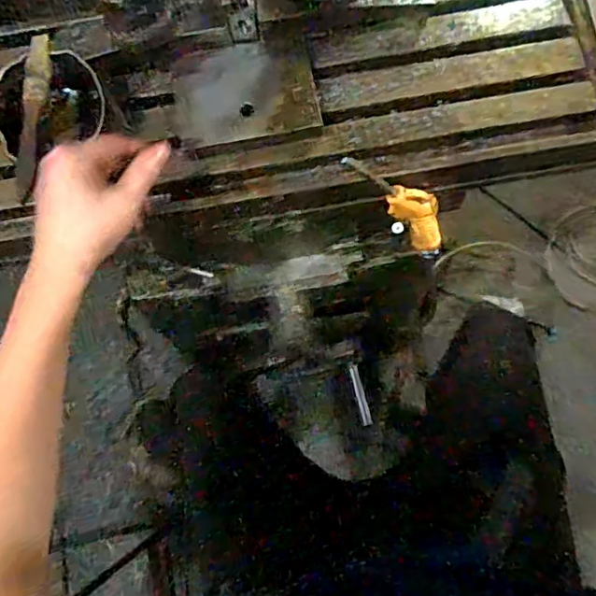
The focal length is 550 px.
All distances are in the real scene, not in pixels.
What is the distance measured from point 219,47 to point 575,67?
13.20 inches

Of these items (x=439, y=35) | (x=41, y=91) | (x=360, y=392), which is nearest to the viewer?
(x=41, y=91)

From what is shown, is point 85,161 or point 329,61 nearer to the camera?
point 85,161

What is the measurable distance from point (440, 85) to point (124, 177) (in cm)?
31.0

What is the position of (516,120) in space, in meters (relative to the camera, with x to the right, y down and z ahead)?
(0.203, -0.165, 0.514)

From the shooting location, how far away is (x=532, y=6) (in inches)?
21.75

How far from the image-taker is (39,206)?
14.79 inches

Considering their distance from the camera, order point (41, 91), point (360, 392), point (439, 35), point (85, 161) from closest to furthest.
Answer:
point (85, 161)
point (41, 91)
point (439, 35)
point (360, 392)

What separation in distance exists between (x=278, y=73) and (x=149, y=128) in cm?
13.0

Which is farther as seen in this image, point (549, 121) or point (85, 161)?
point (549, 121)

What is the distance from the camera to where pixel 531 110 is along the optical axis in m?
0.509

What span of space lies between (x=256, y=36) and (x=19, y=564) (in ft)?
1.540

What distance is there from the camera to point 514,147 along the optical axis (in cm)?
53.3

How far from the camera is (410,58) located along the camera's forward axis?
538 millimetres

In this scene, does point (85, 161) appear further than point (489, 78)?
No

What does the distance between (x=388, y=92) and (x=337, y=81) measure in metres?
0.049

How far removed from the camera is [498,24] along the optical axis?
546 millimetres

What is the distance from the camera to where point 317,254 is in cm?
66.3

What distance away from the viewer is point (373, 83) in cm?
52.4

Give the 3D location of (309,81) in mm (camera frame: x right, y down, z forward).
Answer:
(11, -201, 515)

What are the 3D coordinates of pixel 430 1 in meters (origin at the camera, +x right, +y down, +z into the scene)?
(0.124, -0.279, 0.520)

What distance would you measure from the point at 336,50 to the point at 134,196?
0.262 meters

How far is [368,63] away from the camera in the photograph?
0.531m
